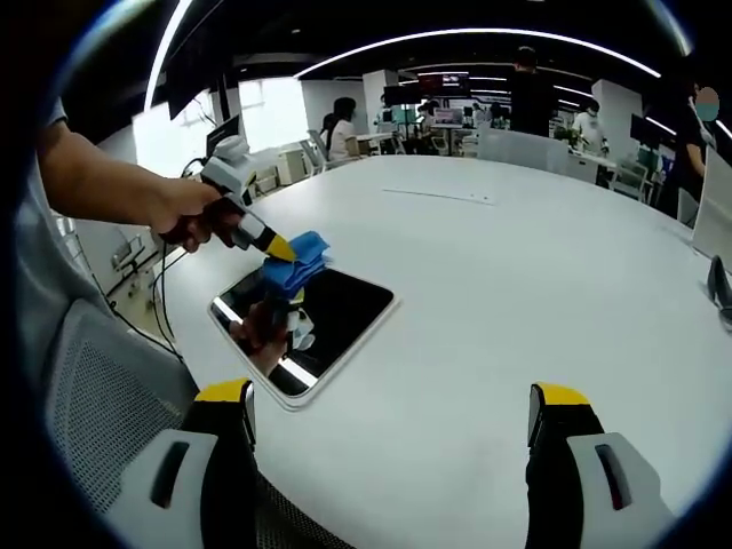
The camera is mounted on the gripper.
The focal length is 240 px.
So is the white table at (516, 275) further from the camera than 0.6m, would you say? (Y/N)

N

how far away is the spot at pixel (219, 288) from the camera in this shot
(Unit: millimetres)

Around 328mm.

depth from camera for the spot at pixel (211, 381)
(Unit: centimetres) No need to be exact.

Maybe 19cm.

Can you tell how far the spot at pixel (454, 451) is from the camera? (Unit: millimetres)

I'd say 129mm.

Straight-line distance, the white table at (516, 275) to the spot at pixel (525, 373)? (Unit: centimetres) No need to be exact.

About 15cm, straight-line.

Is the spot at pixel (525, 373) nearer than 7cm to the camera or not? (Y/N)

N

